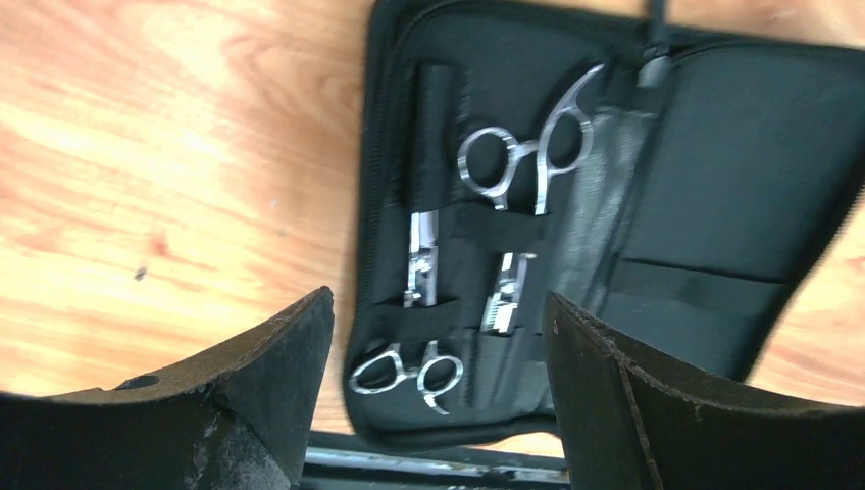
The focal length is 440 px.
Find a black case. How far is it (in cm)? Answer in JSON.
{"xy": [679, 237], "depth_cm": 20.3}
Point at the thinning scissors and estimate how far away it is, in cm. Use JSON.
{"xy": [503, 301], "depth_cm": 20.7}
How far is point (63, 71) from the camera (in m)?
0.135
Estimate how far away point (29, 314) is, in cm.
16.9
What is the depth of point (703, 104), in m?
0.177
